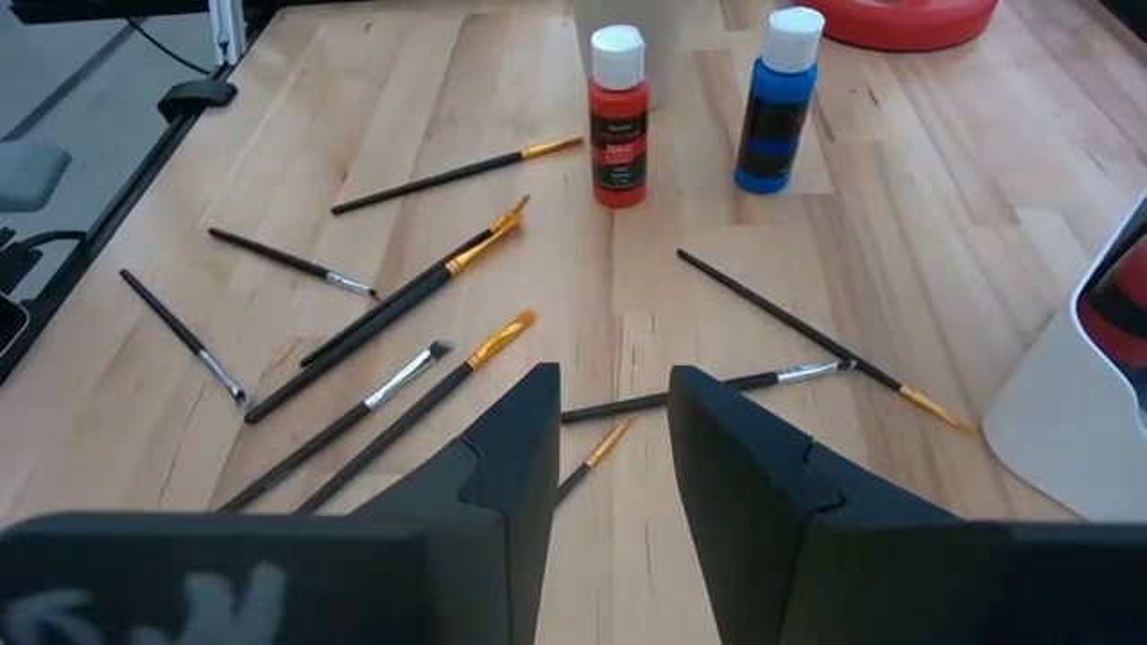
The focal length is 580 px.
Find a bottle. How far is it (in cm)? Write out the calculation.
Location: (782, 86)
Edges: (750, 94), (808, 105)
Size in the image = √((808 - 750)² + (105 - 94)²) = 59 px
Real size ≈ 3.1 cm
Distance = focal length × real size / size in the image = 580 × 3.1 / 59 = 30.5 cm
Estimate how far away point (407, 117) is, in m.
0.439
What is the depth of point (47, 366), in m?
0.318
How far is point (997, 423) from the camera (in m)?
0.241
